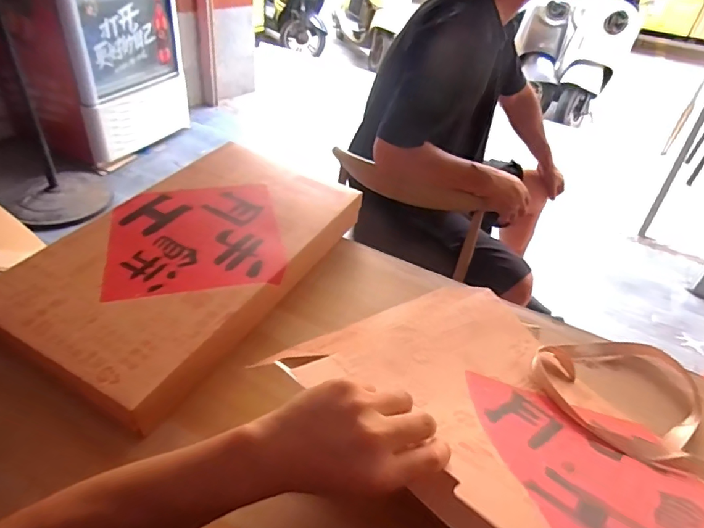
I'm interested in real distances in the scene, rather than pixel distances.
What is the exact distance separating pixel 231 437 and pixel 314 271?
1.254ft

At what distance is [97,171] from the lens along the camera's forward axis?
228.1cm

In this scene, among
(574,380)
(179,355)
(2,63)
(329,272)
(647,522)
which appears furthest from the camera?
(2,63)

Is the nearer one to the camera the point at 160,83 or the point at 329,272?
the point at 329,272

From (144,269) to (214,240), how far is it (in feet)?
0.33

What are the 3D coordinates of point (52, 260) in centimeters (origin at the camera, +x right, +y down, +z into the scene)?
(-38.4, -0.4, 60.9)

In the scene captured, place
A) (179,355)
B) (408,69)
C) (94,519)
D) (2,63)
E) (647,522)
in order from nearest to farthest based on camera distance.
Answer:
(94,519) → (647,522) → (179,355) → (408,69) → (2,63)

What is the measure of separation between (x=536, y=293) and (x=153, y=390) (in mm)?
1578

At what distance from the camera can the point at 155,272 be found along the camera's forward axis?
606 millimetres

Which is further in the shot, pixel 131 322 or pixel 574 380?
pixel 574 380

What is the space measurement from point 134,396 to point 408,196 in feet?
2.38

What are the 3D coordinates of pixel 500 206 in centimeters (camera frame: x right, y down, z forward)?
(32.8, -12.8, 105.2)

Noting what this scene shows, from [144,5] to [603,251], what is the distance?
2443mm

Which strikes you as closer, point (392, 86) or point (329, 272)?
point (329, 272)

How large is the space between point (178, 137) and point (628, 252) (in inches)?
94.48

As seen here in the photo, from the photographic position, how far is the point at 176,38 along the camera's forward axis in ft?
8.19

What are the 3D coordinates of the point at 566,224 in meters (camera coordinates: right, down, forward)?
(1.055, -0.196, 2.339)

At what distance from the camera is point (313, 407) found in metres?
0.34

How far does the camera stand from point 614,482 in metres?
0.43

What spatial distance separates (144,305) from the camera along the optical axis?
565 mm

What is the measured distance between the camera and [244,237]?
67.7cm

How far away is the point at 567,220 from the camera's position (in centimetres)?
237.8

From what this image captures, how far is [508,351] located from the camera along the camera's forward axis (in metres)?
0.59
